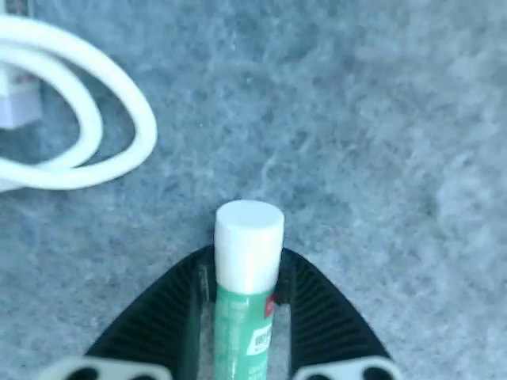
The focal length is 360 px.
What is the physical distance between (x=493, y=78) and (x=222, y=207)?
87 mm

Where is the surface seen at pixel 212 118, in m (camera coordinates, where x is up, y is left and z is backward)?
(0.021, 0.015, -0.106)

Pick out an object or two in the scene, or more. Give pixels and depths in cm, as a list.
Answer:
- grey worktop (381, 119): 10.5 cm
- glue stick (249, 237): 10.7 cm

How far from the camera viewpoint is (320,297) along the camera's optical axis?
101mm

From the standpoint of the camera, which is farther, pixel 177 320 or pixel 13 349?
pixel 13 349

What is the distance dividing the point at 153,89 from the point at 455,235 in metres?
0.107

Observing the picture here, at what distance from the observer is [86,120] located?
101mm

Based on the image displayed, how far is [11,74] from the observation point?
0.304 ft

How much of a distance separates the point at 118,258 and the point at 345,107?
91mm

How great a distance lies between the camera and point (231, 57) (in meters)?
0.100

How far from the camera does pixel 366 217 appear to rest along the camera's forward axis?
0.117 meters

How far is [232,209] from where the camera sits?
0.112m

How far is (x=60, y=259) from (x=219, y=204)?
0.198 feet

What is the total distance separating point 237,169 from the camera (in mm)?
112

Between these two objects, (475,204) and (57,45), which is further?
(475,204)

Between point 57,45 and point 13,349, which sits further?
point 13,349

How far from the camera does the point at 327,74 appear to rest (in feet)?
0.330

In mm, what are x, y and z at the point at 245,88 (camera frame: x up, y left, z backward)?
(29, 5, -102)
